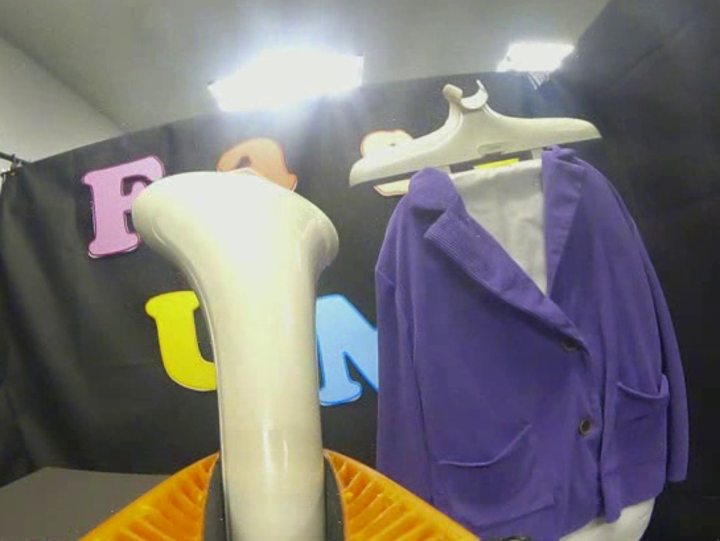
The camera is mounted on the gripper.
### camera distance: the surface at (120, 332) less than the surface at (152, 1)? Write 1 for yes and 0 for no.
1

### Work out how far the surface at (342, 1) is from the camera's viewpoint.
about 227 centimeters

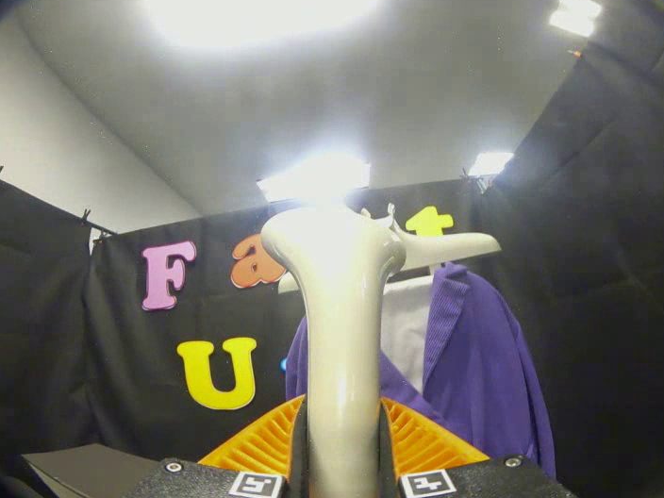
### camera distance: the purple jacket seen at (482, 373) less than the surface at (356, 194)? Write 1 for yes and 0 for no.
1

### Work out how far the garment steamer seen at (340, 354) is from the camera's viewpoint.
about 12 centimeters

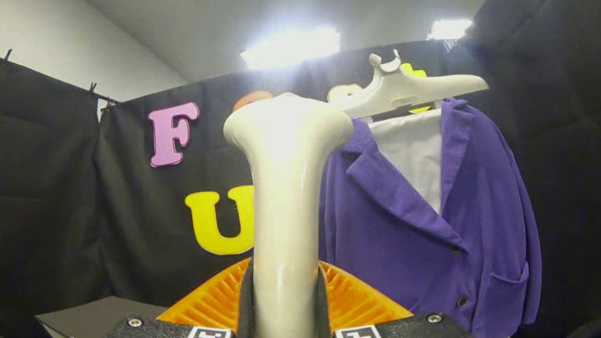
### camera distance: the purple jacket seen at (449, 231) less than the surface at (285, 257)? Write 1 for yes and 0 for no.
0

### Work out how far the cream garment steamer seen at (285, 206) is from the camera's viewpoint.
about 13 centimeters

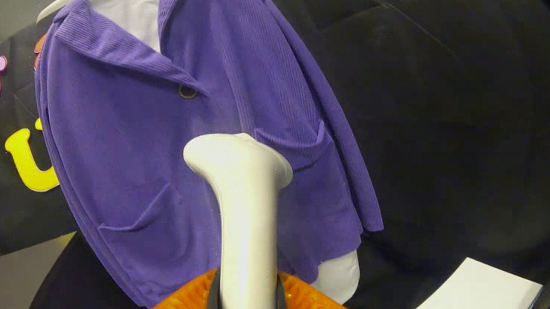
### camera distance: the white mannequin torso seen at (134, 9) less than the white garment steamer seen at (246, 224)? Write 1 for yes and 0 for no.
0

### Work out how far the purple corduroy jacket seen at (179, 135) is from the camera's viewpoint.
about 27 centimeters

